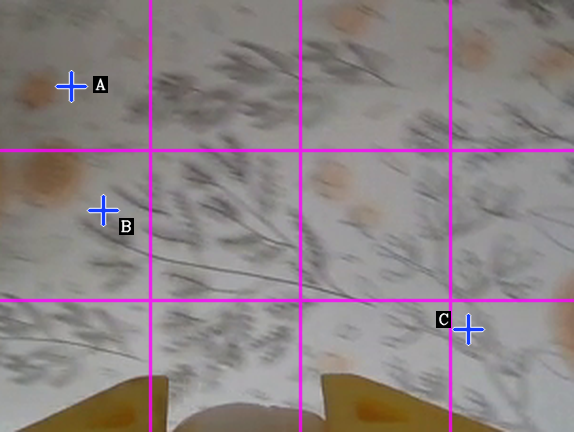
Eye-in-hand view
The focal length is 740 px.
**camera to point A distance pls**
Roughly 30.9 cm from the viewpoint.

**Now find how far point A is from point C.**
Close to 18.6 cm.

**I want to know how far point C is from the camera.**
26.5 cm or so.

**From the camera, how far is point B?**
The depth is 30.1 cm.

